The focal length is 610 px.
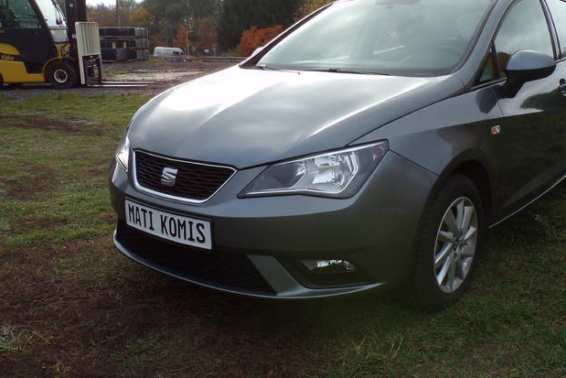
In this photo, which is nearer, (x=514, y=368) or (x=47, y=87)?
(x=514, y=368)

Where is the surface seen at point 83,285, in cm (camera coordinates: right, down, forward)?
(-105, 51, 336)

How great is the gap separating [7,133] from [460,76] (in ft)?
23.5

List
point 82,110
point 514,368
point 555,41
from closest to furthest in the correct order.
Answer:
point 514,368 < point 555,41 < point 82,110

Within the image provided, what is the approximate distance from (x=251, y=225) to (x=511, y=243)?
2.08 meters

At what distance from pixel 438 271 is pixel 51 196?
3.47 meters

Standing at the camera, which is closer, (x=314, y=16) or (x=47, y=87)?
(x=314, y=16)

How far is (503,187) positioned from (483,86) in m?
0.56

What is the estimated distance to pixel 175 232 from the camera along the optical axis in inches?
102

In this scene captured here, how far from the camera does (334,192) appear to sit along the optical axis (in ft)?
7.84

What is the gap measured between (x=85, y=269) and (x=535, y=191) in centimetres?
268

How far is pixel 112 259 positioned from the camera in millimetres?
3706

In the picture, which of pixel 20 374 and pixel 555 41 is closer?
pixel 20 374

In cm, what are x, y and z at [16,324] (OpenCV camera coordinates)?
(-122, 62, 296)

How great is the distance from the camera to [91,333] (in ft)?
9.33

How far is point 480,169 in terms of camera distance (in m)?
2.99

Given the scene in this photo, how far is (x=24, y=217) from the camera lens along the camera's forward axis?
14.9 ft

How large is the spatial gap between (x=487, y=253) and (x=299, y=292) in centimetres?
164

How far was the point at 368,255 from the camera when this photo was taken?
2.45 m

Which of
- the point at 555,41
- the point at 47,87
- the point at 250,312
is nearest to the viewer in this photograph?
the point at 250,312

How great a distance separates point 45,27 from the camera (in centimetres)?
1568

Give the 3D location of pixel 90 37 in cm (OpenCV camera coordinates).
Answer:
(-504, -397, 1677)

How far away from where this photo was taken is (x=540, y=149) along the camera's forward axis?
11.7ft
